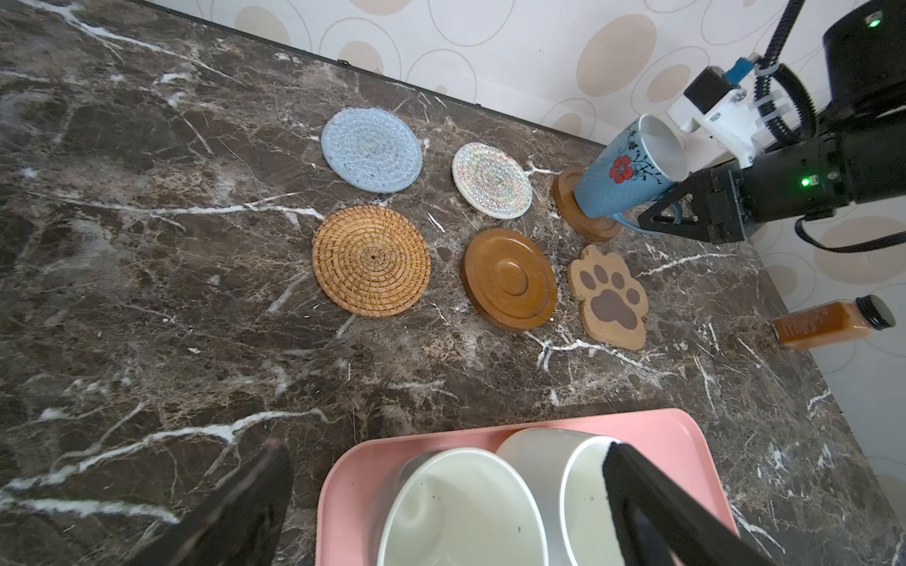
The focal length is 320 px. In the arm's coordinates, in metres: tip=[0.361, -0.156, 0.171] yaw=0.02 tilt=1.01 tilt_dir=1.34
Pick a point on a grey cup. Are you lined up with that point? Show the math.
Grey cup: at (456, 510)
Spot straight below the gripper: (365, 467)
Error right in the picture ≈ 0.061 m
Error up in the picture ≈ -0.024 m
Picture right, in the arm's axes = (cos(yaw), sin(yaw)) = (cos(0.02), sin(0.02)) = (1.000, 0.020)
Picture up, in the arm's axes = (-sin(yaw), cos(yaw)) = (-0.020, 1.000)
Move = error right * picture right + error up * picture up = 0.061 * (1.000, 0.020) + (-0.024) * (-0.020, 1.000) = (0.061, -0.023) m
Target = tip + move = (0.361, -0.156) + (0.061, -0.023) = (0.422, -0.179) m
Distance to move = sqrt(0.061^2 + (-0.023)^2) = 0.065 m
Lined up (within 0.02 m)? 0.065 >= 0.02, so no
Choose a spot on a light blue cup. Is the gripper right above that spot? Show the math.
Light blue cup: at (623, 171)
Spot straight below the gripper: (365, 467)
Error right in the picture ≈ 0.237 m
Error up in the picture ≈ 0.269 m
Picture right, in the arm's axes = (cos(yaw), sin(yaw)) = (cos(0.02), sin(0.02)) = (1.000, 0.020)
Picture up, in the arm's axes = (-sin(yaw), cos(yaw)) = (-0.020, 1.000)
Move = error right * picture right + error up * picture up = 0.237 * (1.000, 0.020) + 0.269 * (-0.020, 1.000) = (0.232, 0.274) m
Target = tip + move = (0.361, -0.156) + (0.232, 0.274) = (0.593, 0.118) m
Distance to move = sqrt(0.232^2 + 0.274^2) = 0.359 m
Lined up (within 0.02 m)? 0.359 >= 0.02, so no
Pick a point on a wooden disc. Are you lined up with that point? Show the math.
Wooden disc: at (588, 223)
Spot straight below the gripper: (365, 467)
Error right in the picture ≈ 0.254 m
Error up in the picture ≈ 0.262 m
Picture right, in the arm's axes = (cos(yaw), sin(yaw)) = (cos(0.02), sin(0.02)) = (1.000, 0.020)
Picture up, in the arm's axes = (-sin(yaw), cos(yaw)) = (-0.020, 1.000)
Move = error right * picture right + error up * picture up = 0.254 * (1.000, 0.020) + 0.262 * (-0.020, 1.000) = (0.249, 0.267) m
Target = tip + move = (0.361, -0.156) + (0.249, 0.267) = (0.610, 0.111) m
Distance to move = sqrt(0.249^2 + 0.267^2) = 0.365 m
Lined up (within 0.02 m)? 0.365 >= 0.02, so no
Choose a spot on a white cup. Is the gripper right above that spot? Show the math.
White cup: at (578, 489)
Spot straight below the gripper: (365, 467)
Error right in the picture ≈ 0.170 m
Error up in the picture ≈ -0.015 m
Picture right, in the arm's axes = (cos(yaw), sin(yaw)) = (cos(0.02), sin(0.02)) = (1.000, 0.020)
Picture up, in the arm's axes = (-sin(yaw), cos(yaw)) = (-0.020, 1.000)
Move = error right * picture right + error up * picture up = 0.170 * (1.000, 0.020) + (-0.015) * (-0.020, 1.000) = (0.170, -0.012) m
Target = tip + move = (0.361, -0.156) + (0.170, -0.012) = (0.531, -0.168) m
Distance to move = sqrt(0.170^2 + (-0.012)^2) = 0.170 m
Lined up (within 0.02 m)? 0.170 >= 0.02, so no
